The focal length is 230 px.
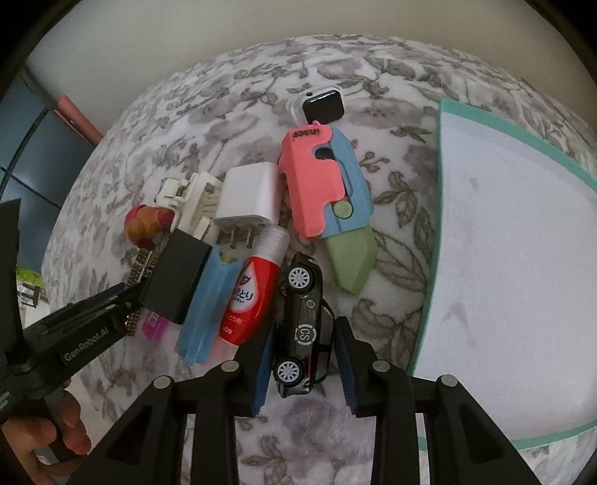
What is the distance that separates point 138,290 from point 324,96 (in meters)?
0.21

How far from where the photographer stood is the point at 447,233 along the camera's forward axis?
12.1 cm

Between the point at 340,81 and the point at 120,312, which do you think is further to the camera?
the point at 340,81

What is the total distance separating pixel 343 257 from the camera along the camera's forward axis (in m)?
0.12

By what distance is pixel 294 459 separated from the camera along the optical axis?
0.10 metres

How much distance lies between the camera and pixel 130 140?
304mm

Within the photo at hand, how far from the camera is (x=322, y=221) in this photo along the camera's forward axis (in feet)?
0.39

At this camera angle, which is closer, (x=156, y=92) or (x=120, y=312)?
(x=120, y=312)

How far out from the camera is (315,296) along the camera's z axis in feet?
0.35

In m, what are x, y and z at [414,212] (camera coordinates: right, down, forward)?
(0.072, -0.032, 0.133)

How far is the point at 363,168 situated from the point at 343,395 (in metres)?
0.15

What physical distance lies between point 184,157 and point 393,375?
0.869 feet

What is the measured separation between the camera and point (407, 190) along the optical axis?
0.14m

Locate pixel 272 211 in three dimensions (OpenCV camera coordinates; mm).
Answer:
(-19, -31, 137)

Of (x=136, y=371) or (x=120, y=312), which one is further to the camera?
(x=136, y=371)

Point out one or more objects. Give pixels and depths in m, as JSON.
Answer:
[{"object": "smartwatch", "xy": [323, 105], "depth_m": 0.157}, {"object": "pink-blue-green toy knife", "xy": [325, 194], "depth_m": 0.119}, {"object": "black toy car", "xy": [304, 321], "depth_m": 0.102}, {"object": "teal-rimmed white tray", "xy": [442, 179], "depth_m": 0.104}]

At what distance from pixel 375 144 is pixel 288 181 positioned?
0.09m

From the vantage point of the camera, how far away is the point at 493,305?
0.10m
